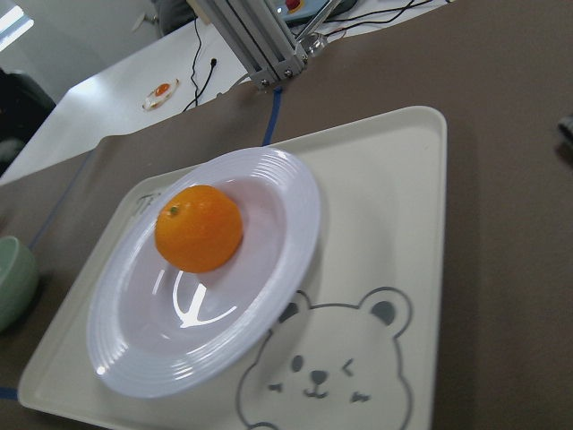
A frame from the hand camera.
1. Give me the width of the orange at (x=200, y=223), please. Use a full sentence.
The orange at (x=200, y=223) has a width of 2.9 inches.
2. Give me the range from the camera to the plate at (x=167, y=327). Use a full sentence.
The plate at (x=167, y=327) is at a depth of 13.7 inches.
